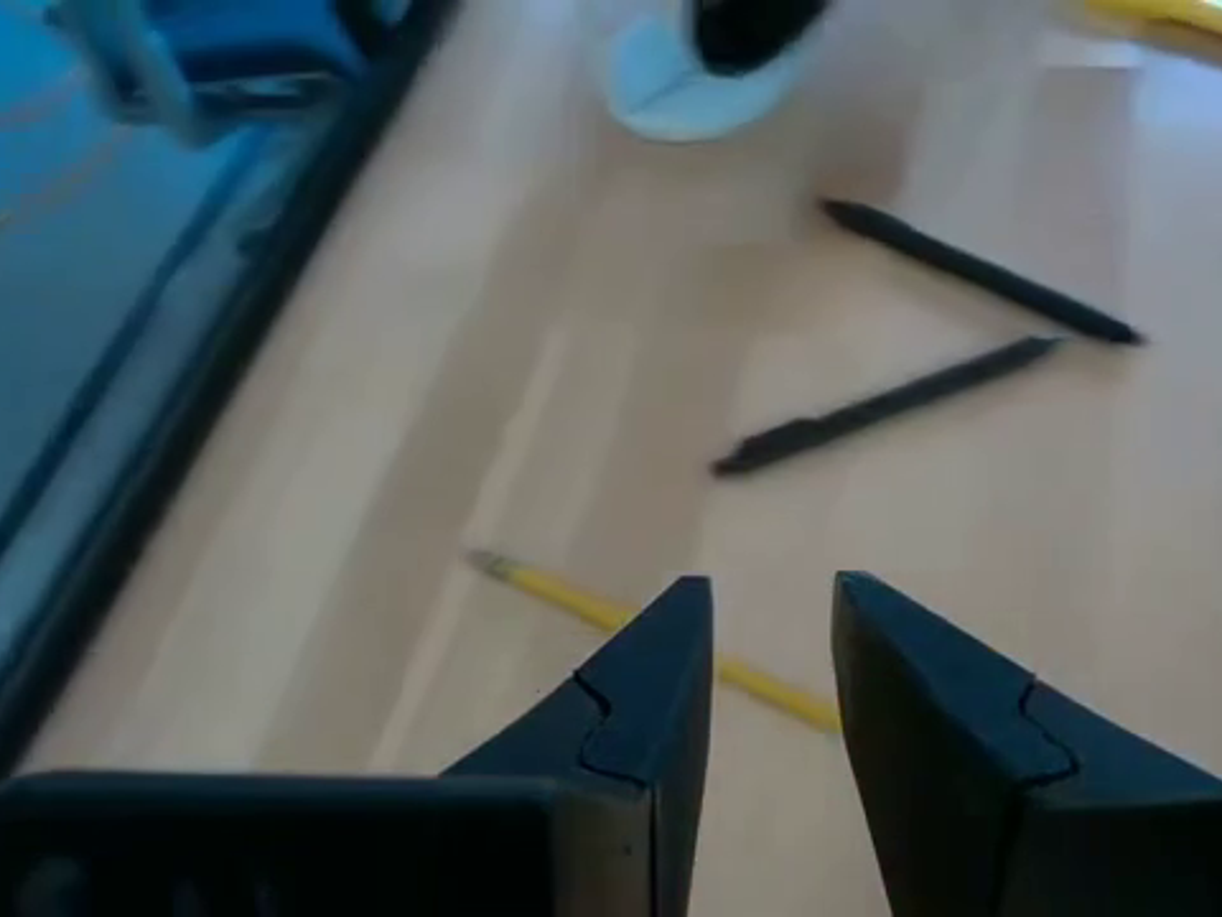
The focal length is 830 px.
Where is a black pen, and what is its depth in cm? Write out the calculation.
Location: (874, 225)
Endpoints: (823, 202), (1137, 343)
Size in the image = sqrt((1137 - 823)^2 + (343 - 202)^2) = 344 px
True size: about 14.5 cm
Depth = focal length * true size / size in the image = 830 * 14.5 / 344 = 35.0 cm
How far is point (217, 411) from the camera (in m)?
0.395
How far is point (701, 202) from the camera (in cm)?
40.1
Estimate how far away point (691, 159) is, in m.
0.416
